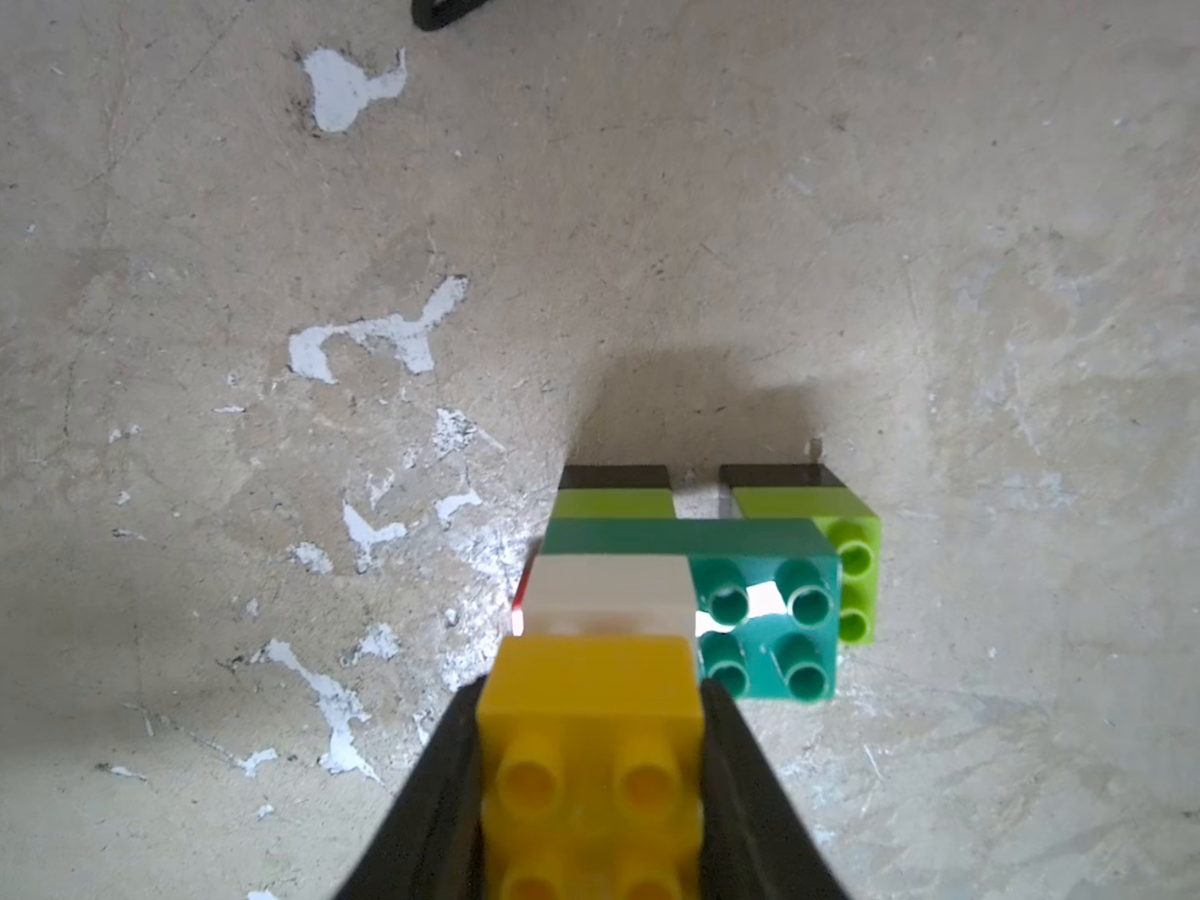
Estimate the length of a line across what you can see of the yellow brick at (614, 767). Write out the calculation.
Actual size: about 3.0 cm
Edge pixels: (482, 767), (699, 767)
Size in pixels = 699 - 482 = 217 px
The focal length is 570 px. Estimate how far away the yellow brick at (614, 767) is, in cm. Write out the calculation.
Distance from the camera = focal length * actual size / size in pixels = 570 * 3.0 / 217 = 7.9 cm
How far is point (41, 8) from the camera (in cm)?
16.4
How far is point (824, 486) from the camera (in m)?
0.158
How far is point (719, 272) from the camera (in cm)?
16.6
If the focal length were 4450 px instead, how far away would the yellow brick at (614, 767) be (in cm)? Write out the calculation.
Distance from the camera = focal length * actual size / size in pixels = 4450 * 3.0 / 217 = 61.5 cm
